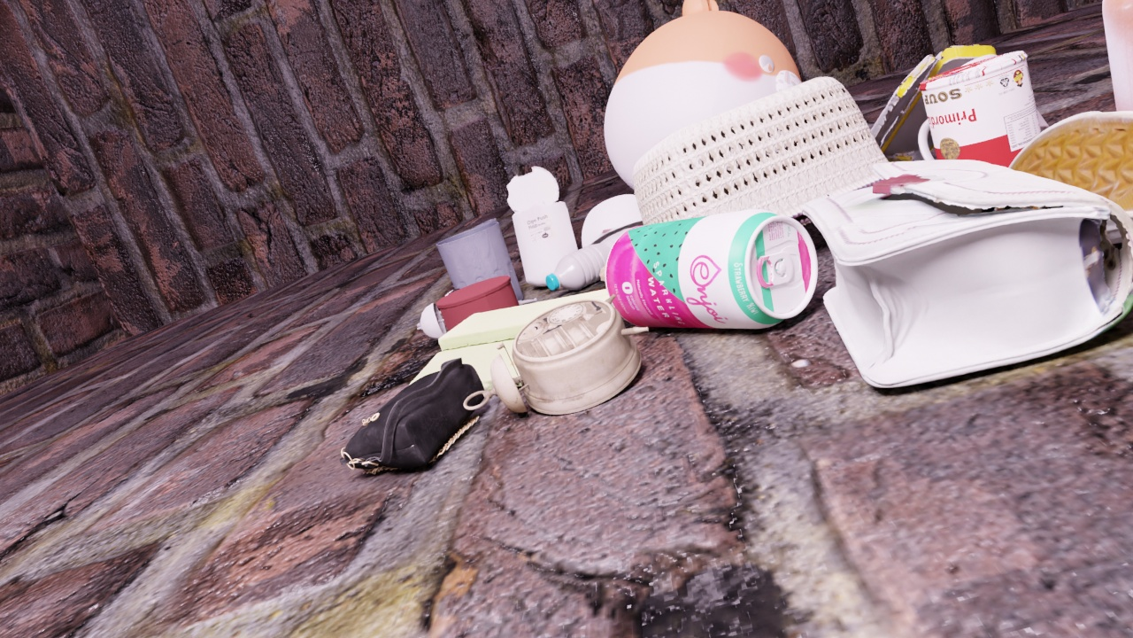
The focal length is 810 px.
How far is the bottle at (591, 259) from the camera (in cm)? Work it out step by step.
Endpoints: (548, 287), (626, 228)
True span ≈ 12.0 cm
Apparent span = √((626 − 548)² + (287 − 228)²) = 98 px
Distance = focal length × true span ÷ apparent span = 810 × 12.0 ÷ 98 = 99.2 cm
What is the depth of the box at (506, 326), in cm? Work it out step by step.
Endpoints: (412, 380), (608, 291)
True span ≈ 19.4 cm
Apparent span = √((608 − 412)² + (380 − 291)²) = 215 px
Distance = focal length × true span ÷ apparent span = 810 × 19.4 ÷ 215 = 73.1 cm
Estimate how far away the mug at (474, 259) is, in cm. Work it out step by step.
Endpoints: (491, 218), (519, 300)
True span ≈ 11.1 cm
Apparent span = √((519 − 491)² + (300 − 218)²) = 87 px
Distance = focal length × true span ÷ apparent span = 810 × 11.1 ÷ 87 = 103.3 cm
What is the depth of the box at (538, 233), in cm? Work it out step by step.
Endpoints: (520, 175), (545, 286)
True span ≈ 15.0 cm
Apparent span = √((545 − 520)² + (286 − 175)²) = 114 px
Distance = focal length × true span ÷ apparent span = 810 × 15.0 ÷ 114 = 106.6 cm
